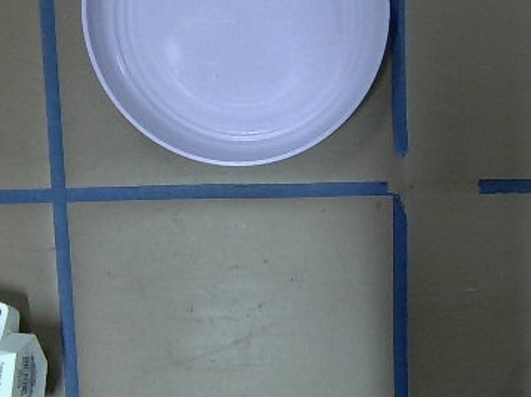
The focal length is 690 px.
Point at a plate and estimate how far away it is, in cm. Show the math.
Location: (236, 5)
Opposite edges: (82, 8), (387, 8)
Apparent size = 387 - 82 = 305 px
Physical size ≈ 20.0 cm
Depth = focal length · physical size / apparent size = 690 · 20.0 / 305 = 45.2 cm
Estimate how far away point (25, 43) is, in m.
0.470
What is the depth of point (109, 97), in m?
0.474
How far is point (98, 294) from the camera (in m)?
0.492
